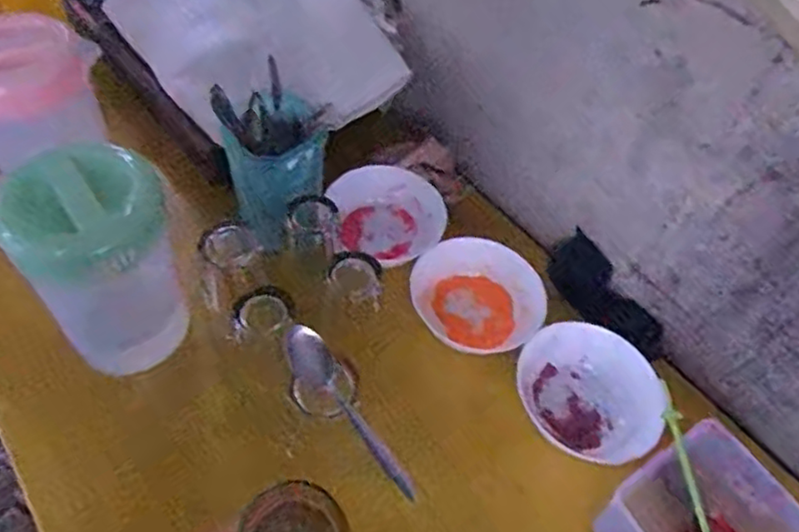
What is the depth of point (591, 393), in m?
0.632
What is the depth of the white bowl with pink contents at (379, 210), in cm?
77.5
